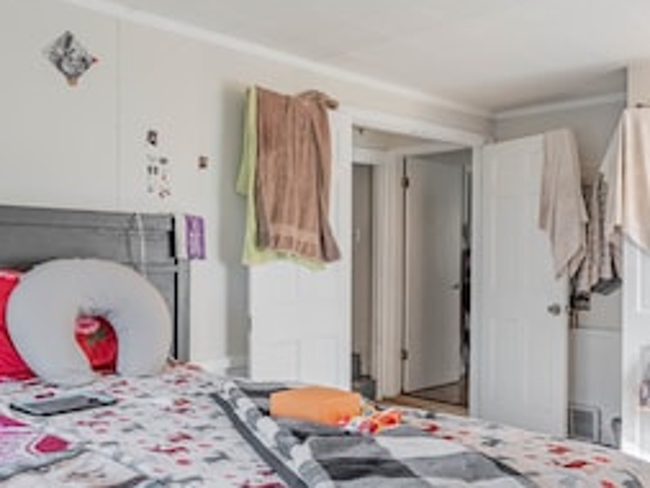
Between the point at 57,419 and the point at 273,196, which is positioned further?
the point at 273,196

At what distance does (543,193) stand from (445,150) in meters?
1.50

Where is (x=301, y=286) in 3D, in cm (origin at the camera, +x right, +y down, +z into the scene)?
(-11, 22, 367)

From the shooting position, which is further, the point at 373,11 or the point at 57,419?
the point at 373,11

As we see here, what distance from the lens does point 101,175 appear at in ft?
9.79

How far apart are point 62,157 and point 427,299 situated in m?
3.85

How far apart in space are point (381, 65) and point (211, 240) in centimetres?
136

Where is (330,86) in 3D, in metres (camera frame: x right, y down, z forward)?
(0.03, -0.86, 3.93)

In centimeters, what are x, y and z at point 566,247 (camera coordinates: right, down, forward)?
(143, 3, 418)

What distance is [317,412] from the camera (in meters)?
1.62

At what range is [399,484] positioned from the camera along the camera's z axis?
1.09m

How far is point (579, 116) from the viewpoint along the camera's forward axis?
4.54 meters

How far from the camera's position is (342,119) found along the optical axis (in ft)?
12.8

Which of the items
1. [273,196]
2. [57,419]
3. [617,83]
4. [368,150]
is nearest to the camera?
[57,419]

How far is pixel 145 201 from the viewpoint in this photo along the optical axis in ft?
10.3

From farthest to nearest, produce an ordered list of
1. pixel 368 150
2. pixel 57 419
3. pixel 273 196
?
pixel 368 150 → pixel 273 196 → pixel 57 419

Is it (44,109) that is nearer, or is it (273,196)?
(44,109)

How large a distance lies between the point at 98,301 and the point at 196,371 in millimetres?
422

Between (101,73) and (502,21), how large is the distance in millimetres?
1733

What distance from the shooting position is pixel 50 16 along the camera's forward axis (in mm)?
2833

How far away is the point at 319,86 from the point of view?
3873 mm

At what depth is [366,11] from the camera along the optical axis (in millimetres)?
3049

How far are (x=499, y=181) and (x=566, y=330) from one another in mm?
1052
